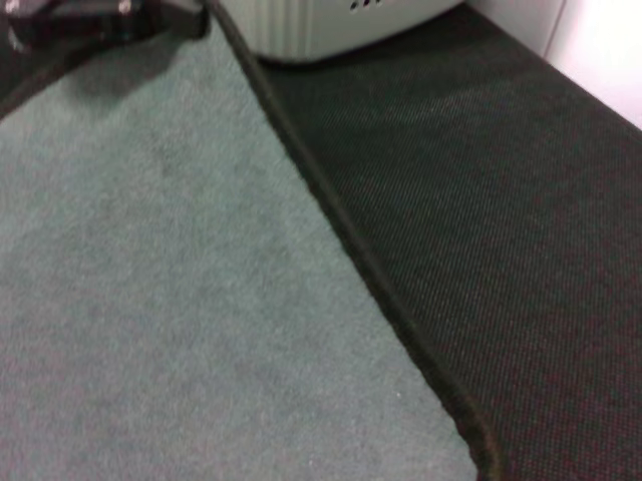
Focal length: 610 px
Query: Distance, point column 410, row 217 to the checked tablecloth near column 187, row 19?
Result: No checked tablecloth visible.
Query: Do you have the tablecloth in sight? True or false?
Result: True.
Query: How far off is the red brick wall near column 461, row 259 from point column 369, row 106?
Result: Not in view.
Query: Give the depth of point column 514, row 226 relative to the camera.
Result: 0.309m.
